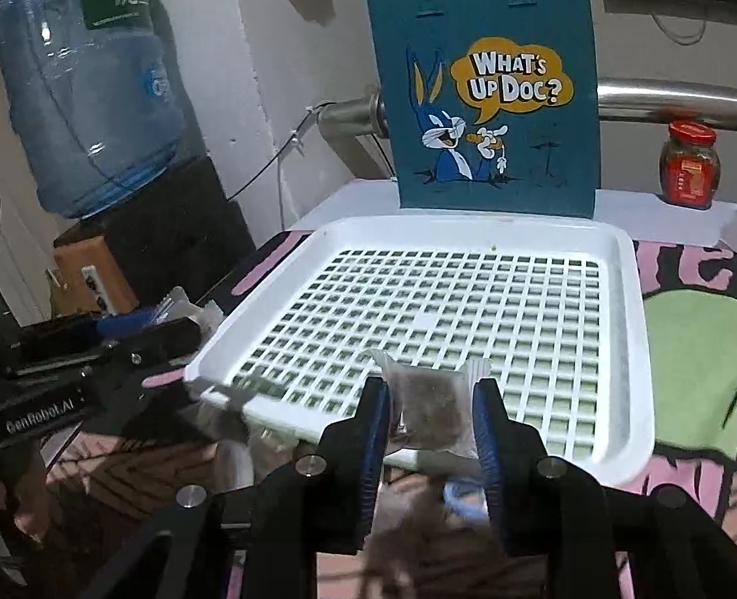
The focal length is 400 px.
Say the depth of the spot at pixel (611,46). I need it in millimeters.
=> 1058
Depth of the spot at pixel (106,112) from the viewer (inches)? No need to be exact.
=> 15
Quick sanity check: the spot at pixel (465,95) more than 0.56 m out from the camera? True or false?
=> False
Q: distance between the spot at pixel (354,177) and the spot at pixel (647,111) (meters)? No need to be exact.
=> 0.52
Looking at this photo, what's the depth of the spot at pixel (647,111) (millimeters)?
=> 381
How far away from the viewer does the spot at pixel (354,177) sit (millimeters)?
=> 732
